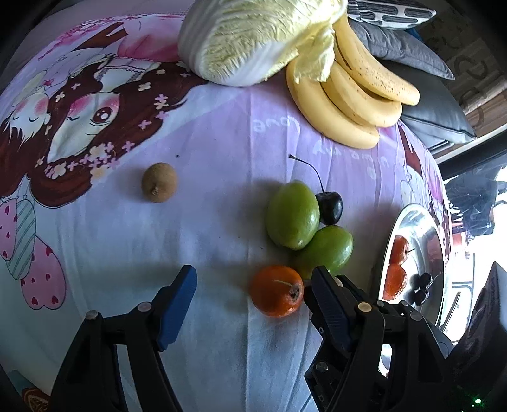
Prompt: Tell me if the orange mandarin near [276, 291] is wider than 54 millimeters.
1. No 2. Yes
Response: 1. No

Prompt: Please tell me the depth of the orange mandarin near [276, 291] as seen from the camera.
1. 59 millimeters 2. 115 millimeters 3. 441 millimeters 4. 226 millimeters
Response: 2. 115 millimeters

